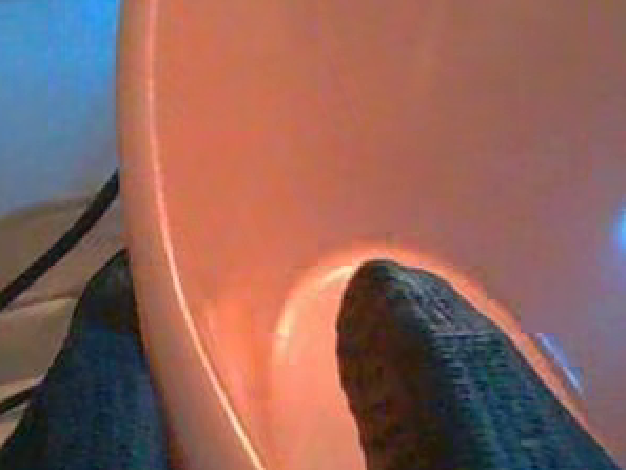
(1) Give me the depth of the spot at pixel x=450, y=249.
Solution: 188mm
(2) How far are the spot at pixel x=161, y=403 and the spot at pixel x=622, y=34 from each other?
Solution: 169mm
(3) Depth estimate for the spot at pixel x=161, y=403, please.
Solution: 73mm
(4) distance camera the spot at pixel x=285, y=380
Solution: 140mm
